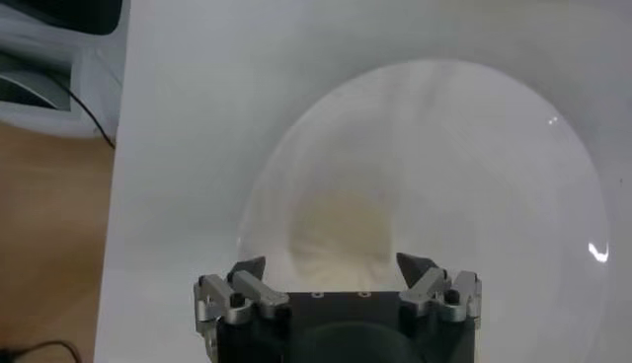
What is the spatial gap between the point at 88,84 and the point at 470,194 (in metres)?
0.79

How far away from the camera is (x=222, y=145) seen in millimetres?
244

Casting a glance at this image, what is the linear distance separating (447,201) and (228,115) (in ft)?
0.62

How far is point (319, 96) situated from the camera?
253mm

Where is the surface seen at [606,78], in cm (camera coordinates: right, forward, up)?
(26.2, 29.3, 9.9)

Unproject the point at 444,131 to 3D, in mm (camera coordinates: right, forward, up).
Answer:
(102, 261, 45)

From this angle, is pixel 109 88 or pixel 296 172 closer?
pixel 296 172

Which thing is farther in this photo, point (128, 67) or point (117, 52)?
point (117, 52)

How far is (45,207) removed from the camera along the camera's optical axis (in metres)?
0.91

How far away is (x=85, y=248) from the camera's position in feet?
3.07

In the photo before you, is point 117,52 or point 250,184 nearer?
point 250,184

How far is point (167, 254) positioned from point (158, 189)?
0.161ft

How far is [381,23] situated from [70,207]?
1.03m

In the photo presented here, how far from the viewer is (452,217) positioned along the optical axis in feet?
0.89

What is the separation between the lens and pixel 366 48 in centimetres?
25.7

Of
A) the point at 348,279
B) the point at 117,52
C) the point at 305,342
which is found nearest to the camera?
the point at 305,342

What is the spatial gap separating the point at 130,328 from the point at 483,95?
32.4cm

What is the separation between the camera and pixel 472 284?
16.7cm

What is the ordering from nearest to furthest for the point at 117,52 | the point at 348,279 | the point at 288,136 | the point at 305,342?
the point at 305,342 < the point at 288,136 < the point at 348,279 < the point at 117,52

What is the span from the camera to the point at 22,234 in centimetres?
90.7

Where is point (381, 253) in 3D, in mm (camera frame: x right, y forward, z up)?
(51, 264, -53)

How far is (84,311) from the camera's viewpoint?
3.105ft

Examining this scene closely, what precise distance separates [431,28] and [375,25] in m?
0.05
